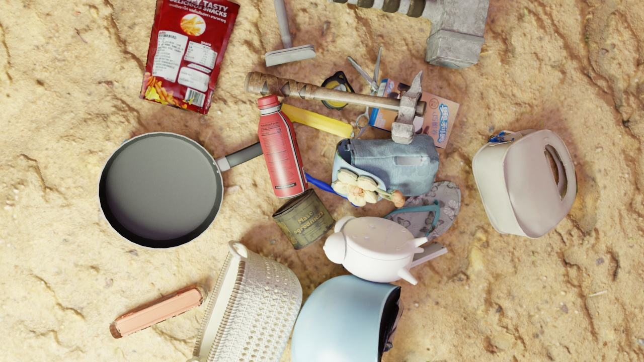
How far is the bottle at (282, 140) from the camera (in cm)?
80.3
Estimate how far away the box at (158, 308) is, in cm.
84.9
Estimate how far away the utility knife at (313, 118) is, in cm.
83.6
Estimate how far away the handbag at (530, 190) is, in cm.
86.4
